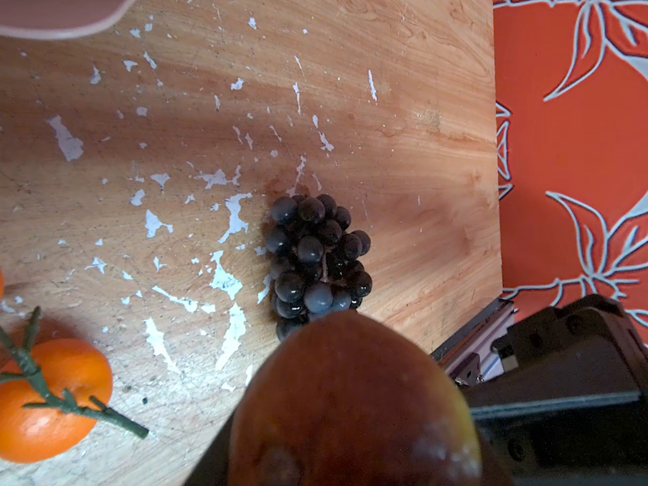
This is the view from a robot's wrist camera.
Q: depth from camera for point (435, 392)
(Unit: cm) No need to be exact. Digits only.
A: 7
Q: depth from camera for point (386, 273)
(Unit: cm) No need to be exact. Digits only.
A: 36
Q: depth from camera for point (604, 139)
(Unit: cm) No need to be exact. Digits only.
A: 54
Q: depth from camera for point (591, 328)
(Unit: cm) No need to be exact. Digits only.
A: 15
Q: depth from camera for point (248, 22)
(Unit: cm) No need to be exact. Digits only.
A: 23
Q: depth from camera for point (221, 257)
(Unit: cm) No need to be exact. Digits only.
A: 23
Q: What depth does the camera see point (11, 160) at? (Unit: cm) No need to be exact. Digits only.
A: 15
